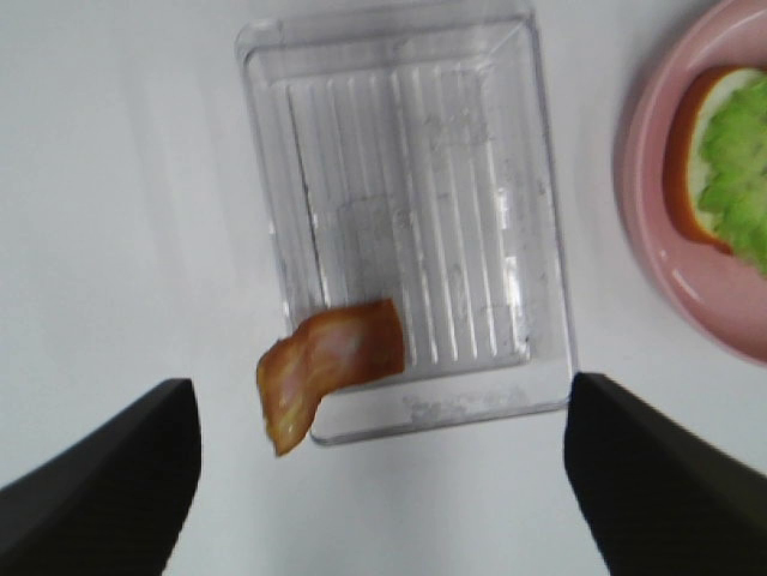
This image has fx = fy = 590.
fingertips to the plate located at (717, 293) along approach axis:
0.201 meters
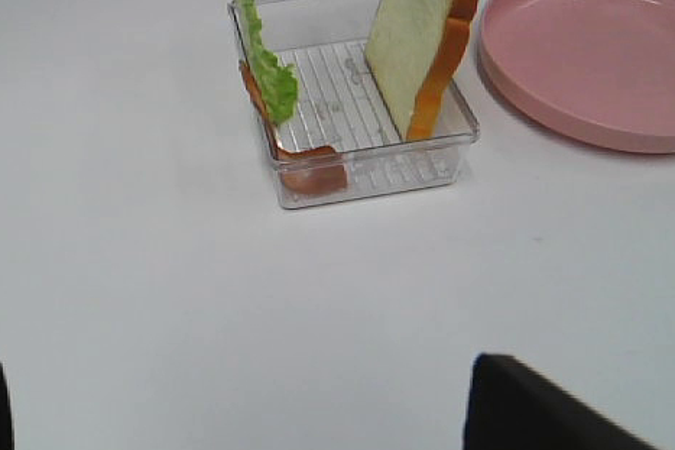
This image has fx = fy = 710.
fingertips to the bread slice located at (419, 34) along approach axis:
0.379 meters
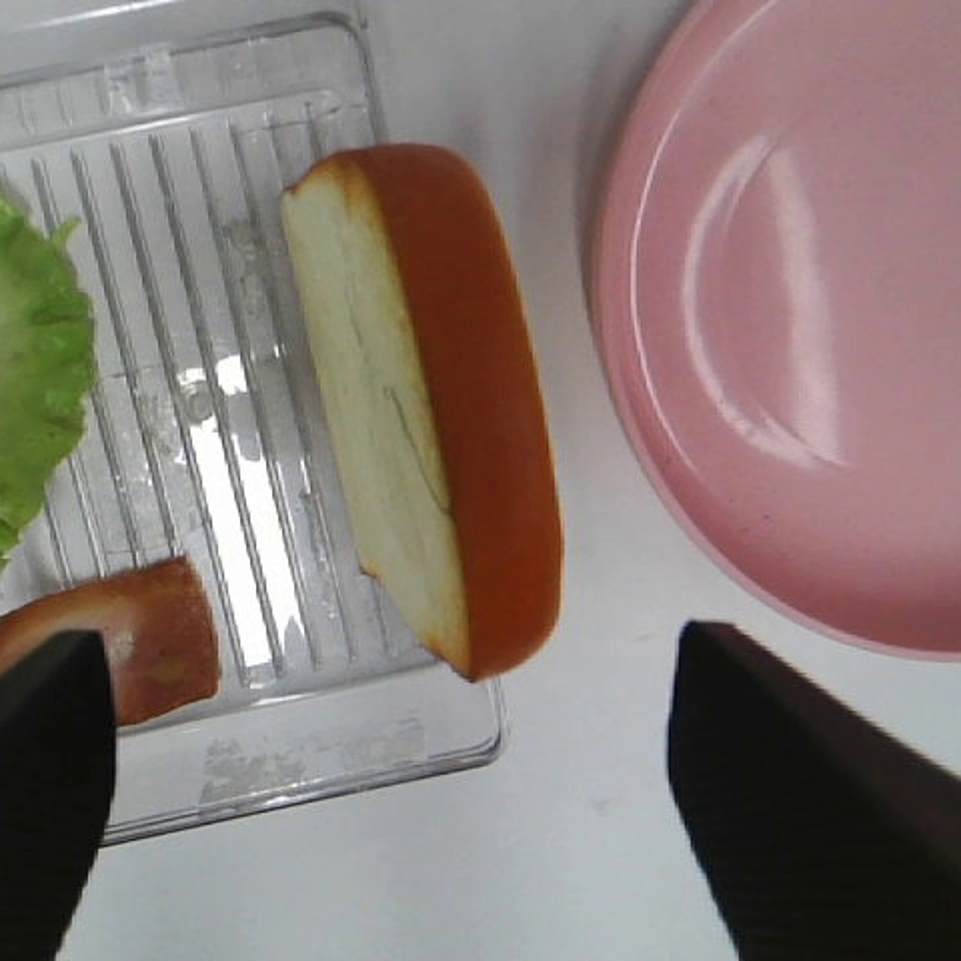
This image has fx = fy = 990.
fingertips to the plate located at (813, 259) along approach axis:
0.181 meters
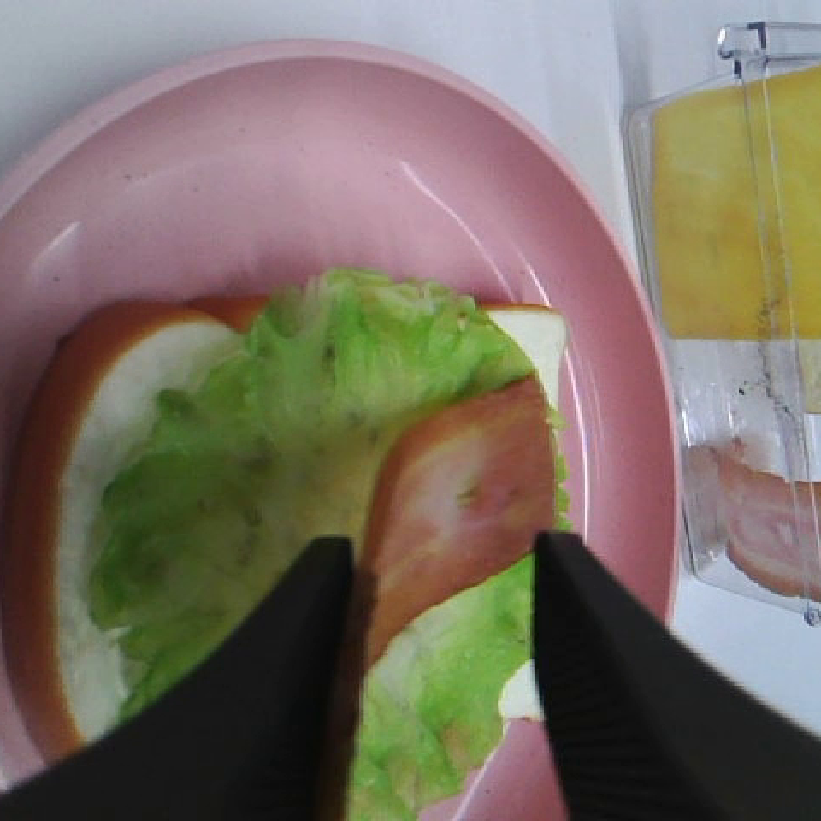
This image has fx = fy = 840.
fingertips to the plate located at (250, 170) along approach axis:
0.077 meters
